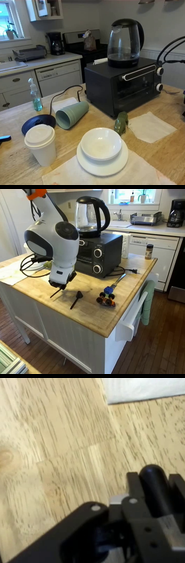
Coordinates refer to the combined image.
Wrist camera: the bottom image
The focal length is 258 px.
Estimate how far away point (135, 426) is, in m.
0.20
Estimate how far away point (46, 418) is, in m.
0.20
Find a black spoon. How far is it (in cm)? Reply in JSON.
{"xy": [155, 486], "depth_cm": 15.4}
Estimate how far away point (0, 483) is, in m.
0.19
